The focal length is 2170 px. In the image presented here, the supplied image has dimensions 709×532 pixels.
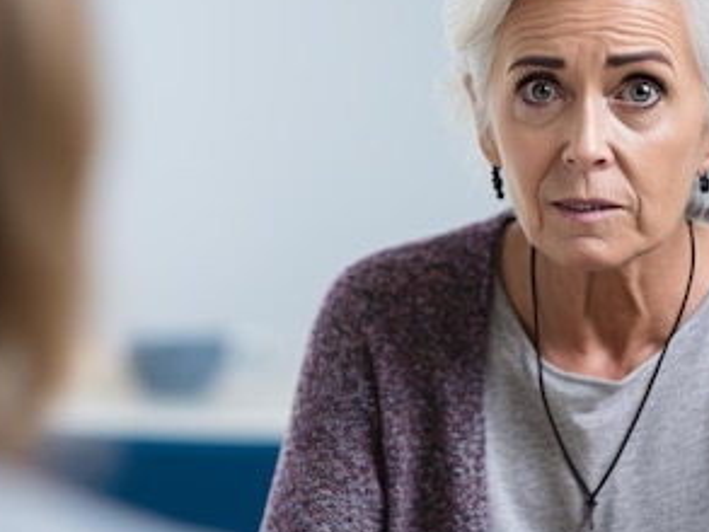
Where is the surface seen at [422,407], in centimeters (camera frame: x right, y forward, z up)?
(6, 188, -12)

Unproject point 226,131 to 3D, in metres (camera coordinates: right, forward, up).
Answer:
(-0.23, 3.87, 0.24)

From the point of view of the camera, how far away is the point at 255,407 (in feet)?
9.53

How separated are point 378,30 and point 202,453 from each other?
1.49 metres

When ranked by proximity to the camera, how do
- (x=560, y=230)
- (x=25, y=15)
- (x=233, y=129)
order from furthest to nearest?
(x=233, y=129)
(x=560, y=230)
(x=25, y=15)

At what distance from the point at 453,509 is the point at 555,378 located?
0.15 meters

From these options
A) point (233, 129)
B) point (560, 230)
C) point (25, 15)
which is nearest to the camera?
point (25, 15)

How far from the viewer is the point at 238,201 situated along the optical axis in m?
3.89

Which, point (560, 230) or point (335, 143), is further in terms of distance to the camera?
point (335, 143)

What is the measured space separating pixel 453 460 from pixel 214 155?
81.6 inches

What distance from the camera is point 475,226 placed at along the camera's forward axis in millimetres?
1969

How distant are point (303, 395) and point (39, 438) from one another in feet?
3.34

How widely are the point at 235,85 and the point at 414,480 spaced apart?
2.09 meters

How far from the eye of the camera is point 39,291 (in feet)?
2.78

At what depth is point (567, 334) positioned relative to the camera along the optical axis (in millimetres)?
1917

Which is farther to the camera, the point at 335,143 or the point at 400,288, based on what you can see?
the point at 335,143

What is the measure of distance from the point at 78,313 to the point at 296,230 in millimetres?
3099

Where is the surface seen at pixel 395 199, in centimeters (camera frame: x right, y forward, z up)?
(8, 411, 13)

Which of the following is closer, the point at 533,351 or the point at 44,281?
the point at 44,281

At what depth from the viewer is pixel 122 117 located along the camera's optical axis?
0.89 meters

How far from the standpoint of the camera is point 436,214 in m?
4.17

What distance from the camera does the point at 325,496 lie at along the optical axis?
6.03ft

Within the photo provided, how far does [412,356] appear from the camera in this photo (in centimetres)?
189
